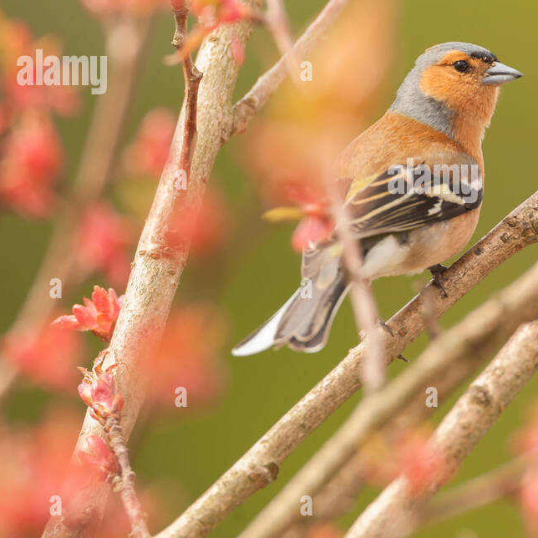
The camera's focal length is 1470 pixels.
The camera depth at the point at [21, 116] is 0.322 m.
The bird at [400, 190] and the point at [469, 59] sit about 0.091 m from each other.
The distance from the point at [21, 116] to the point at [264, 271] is 0.346 m.
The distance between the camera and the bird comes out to 0.491 m.
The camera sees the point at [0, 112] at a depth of 0.317 m.
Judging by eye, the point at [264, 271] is 0.664 m from the camera.
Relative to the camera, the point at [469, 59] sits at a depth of 0.562 m.
